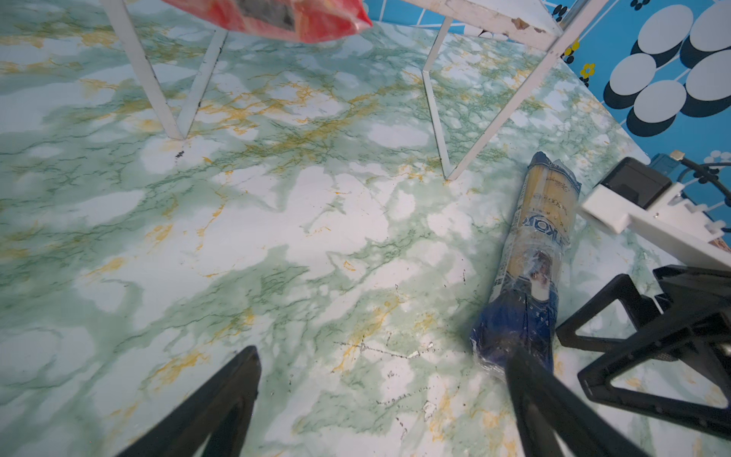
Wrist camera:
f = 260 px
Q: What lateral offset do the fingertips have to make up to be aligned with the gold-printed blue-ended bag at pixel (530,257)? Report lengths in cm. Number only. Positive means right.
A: 15.0
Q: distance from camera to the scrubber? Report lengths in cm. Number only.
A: not in the image
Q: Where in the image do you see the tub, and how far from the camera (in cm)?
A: tub not visible
